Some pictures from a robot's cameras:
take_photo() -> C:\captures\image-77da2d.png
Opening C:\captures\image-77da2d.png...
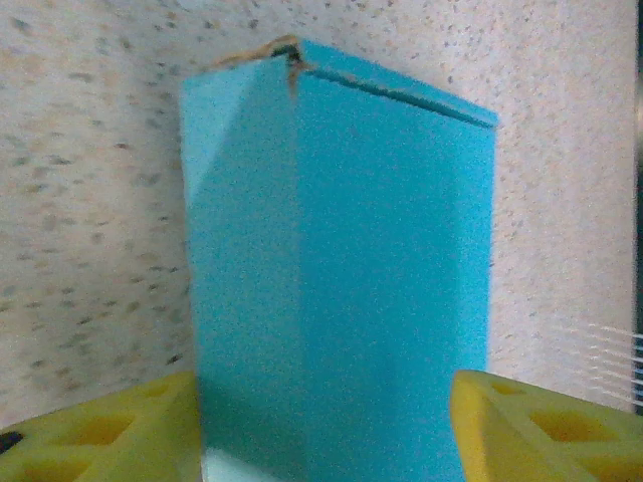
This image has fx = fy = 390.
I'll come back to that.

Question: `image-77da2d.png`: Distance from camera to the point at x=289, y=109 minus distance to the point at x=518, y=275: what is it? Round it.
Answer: -18 centimetres

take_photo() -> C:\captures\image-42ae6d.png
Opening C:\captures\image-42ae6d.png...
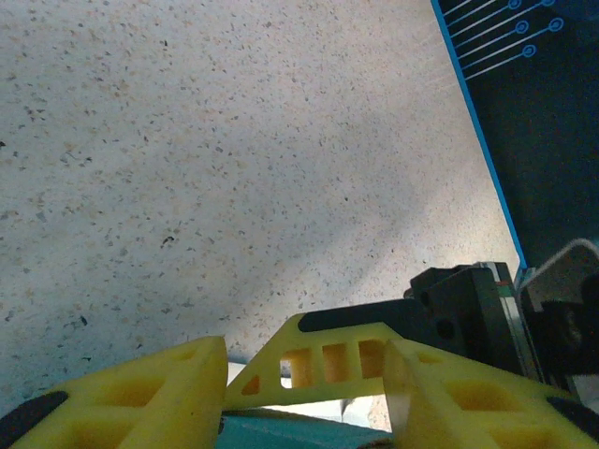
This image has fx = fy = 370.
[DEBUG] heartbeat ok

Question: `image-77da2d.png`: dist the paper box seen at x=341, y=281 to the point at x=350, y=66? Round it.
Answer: 5 centimetres

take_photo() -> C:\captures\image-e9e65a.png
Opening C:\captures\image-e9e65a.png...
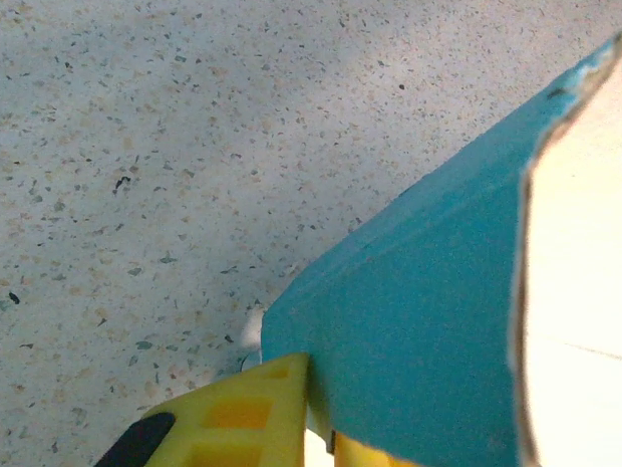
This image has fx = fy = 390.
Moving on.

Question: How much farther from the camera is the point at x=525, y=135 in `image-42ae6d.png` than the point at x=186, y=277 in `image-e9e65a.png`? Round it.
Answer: 45 centimetres

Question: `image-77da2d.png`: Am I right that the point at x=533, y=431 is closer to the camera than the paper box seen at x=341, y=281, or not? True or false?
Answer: true

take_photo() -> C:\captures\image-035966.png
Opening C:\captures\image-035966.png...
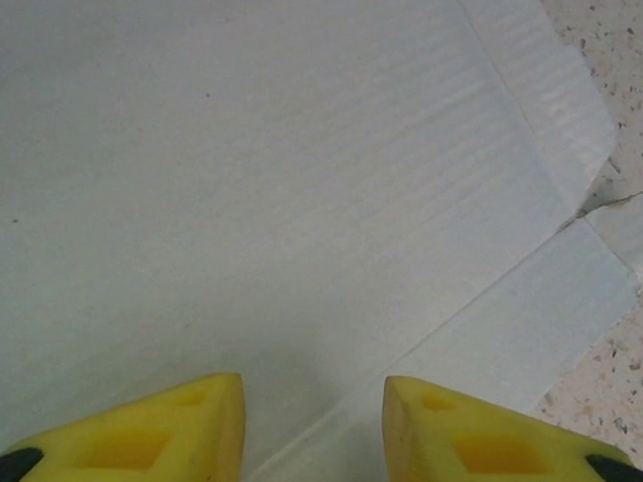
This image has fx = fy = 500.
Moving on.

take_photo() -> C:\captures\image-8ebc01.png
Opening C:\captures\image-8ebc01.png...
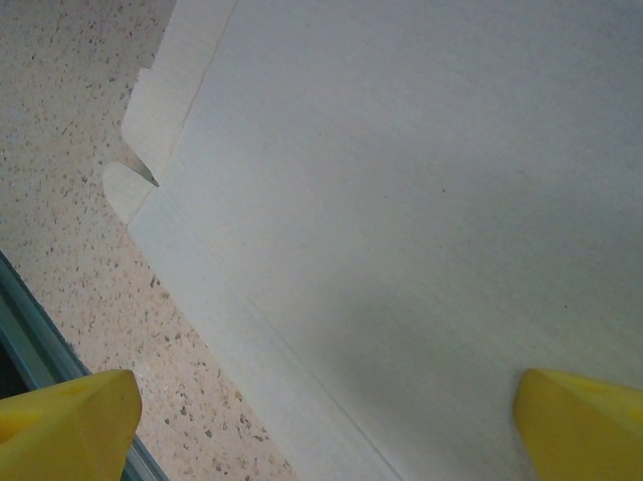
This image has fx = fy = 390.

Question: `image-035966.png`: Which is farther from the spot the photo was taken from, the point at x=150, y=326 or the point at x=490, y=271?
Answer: the point at x=490, y=271

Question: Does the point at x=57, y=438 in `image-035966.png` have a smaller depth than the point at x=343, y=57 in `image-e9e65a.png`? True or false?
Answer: true

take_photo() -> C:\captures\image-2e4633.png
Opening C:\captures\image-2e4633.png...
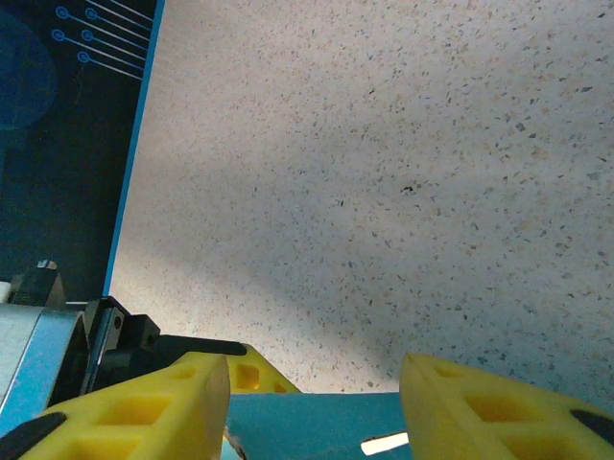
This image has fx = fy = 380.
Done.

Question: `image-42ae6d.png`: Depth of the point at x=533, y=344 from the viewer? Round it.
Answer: 12 centimetres

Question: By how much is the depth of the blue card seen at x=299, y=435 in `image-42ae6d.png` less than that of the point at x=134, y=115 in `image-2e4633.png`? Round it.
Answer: 61 centimetres

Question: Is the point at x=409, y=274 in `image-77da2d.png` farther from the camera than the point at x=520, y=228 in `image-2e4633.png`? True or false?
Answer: false

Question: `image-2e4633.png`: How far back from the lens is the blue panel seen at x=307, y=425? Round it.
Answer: 12 centimetres

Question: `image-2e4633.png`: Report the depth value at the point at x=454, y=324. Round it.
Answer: 19 centimetres

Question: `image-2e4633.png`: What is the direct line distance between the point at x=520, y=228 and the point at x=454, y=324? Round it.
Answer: 6 centimetres

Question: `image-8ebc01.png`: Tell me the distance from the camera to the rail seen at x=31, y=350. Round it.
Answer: 25 centimetres

